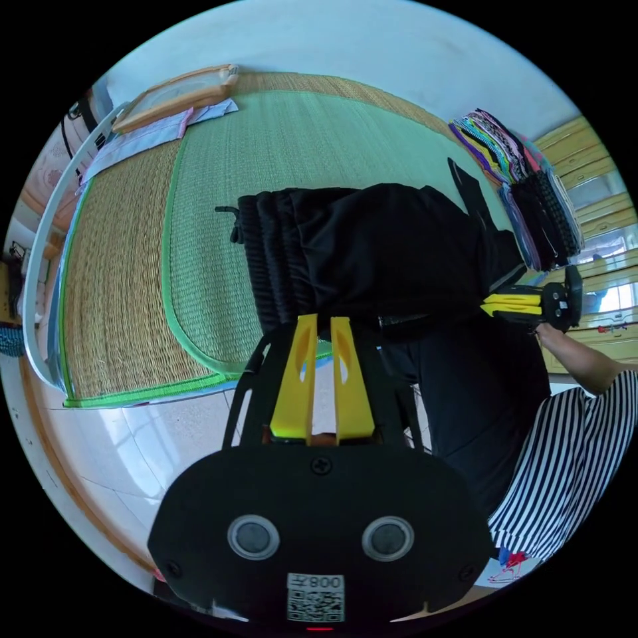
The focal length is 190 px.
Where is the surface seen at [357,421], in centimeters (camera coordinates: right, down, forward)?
(1.4, 3.7, 6.6)

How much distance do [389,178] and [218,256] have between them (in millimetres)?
388

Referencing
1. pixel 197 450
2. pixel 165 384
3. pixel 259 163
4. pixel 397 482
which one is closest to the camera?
pixel 397 482

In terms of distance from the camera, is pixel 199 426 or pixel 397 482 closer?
pixel 397 482

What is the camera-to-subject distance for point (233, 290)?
0.22 m

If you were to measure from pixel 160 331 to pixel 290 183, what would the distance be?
0.995 ft

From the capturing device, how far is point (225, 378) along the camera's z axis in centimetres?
20.8

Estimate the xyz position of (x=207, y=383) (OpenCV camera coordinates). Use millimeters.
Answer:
(-143, 73, 202)

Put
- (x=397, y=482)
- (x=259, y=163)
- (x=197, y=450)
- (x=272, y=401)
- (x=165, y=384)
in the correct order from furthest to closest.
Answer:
(x=197, y=450) > (x=259, y=163) > (x=165, y=384) > (x=272, y=401) > (x=397, y=482)

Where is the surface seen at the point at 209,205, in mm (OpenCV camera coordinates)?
(-171, -182, 217)

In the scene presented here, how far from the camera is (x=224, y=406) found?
28.54 inches

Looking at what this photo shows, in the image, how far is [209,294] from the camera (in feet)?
0.69

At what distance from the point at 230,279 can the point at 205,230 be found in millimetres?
87

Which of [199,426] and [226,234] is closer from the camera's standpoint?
[226,234]

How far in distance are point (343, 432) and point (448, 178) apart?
73.5 centimetres

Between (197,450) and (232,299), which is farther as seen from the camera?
(197,450)

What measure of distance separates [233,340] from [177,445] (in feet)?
2.99

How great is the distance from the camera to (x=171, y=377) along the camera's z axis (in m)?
0.19

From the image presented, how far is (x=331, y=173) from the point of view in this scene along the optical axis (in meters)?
0.28

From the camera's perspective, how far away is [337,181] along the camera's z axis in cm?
28.7

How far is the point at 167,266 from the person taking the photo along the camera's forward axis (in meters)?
0.20

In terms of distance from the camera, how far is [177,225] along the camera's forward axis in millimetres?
203

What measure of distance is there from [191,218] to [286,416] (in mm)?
298
